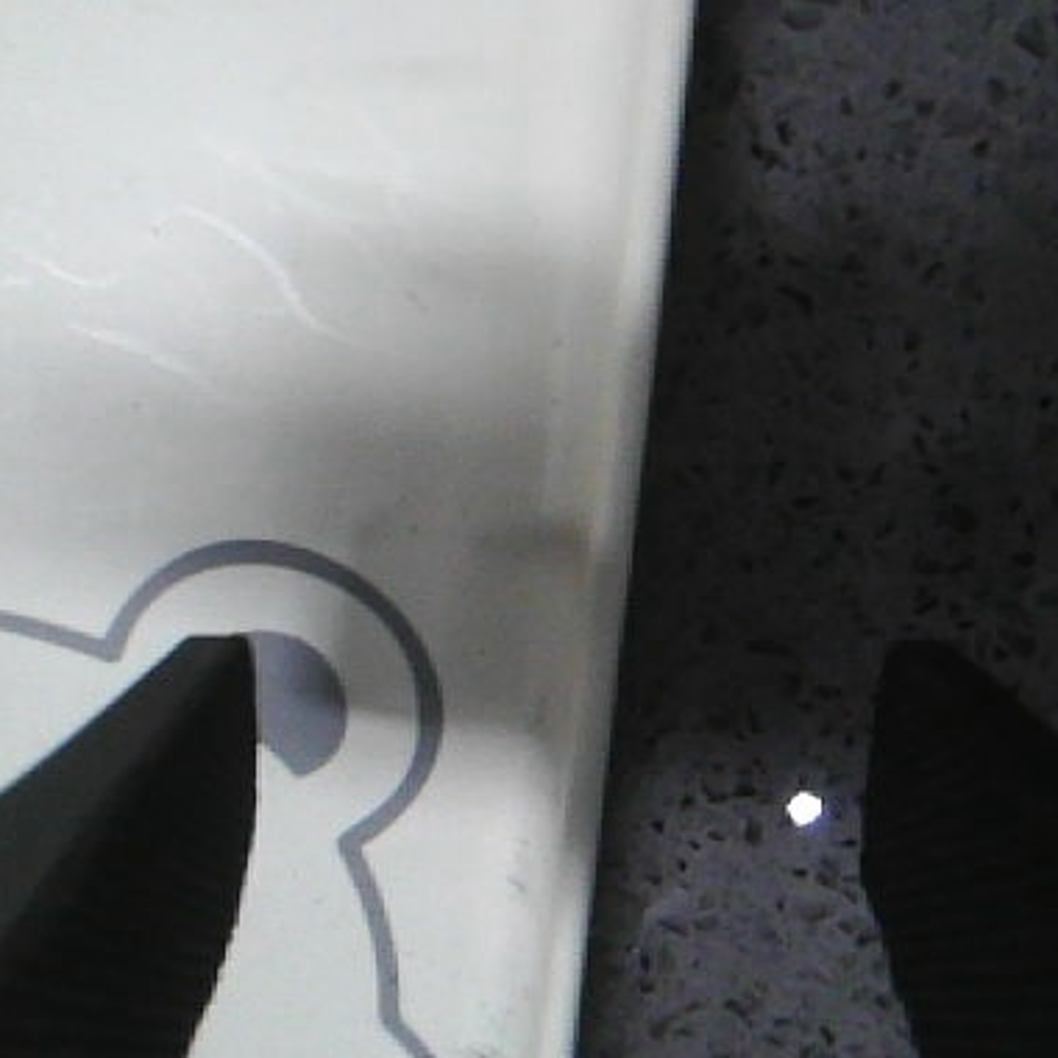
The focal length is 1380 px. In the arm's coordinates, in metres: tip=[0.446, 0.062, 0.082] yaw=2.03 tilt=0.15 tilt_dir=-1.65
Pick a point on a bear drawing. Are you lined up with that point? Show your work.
Bear drawing: at (377, 691)
Spot straight below the gripper: (565, 731)
Error right in the picture ≈ -0.021 m
Error up in the picture ≈ -0.006 m, after correcting for the viewing angle (in raw pixels, the point is above the landing spot)
Picture right, in the arm's axes = (cos(yaw), sin(yaw)) = (cos(2.03), sin(2.03)) = (-0.443, 0.896)
Picture up, in the arm's axes = (-sin(yaw), cos(yaw)) = (-0.896, -0.443)
Move = error right * picture right + error up * picture up = -0.021 * (-0.443, 0.896) + (-0.006) * (-0.896, -0.443) = (0.015, -0.016) m
Goal = tip + move = (0.446, 0.062) + (0.015, -0.016) = (0.461, 0.046) m
Length of the move = sqrt(0.015^2 + (-0.016)^2) = 0.022 m
Lined up (within 0.02 m)? 0.022 >= 0.02, so no
